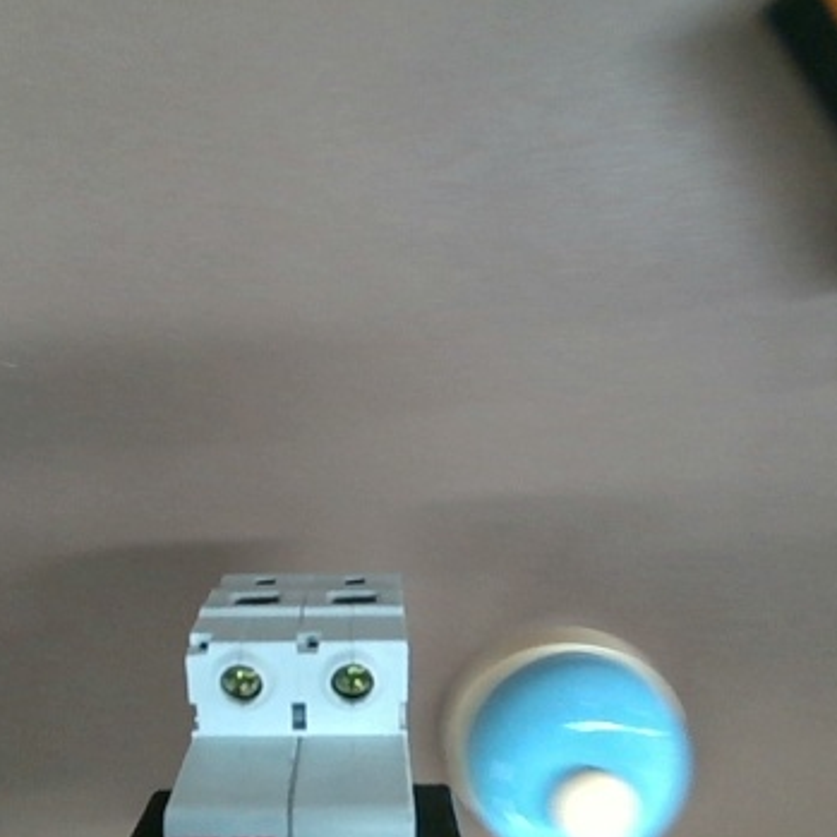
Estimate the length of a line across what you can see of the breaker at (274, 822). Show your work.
Physical span ≈ 3.5 cm
Edge pixels: (166, 822), (413, 822)
Span in the image = 413 - 166 = 247 px
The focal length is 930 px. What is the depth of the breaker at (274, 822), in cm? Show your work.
Depth = focal length * physical span / span in the image = 930 * 3.5 / 247 = 13.2 cm
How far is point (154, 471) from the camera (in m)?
0.252
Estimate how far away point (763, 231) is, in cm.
23.7
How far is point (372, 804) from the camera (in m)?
0.134
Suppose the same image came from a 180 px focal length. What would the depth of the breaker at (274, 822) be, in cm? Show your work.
Depth = focal length * physical span / span in the image = 180 * 3.5 / 247 = 2.6 cm
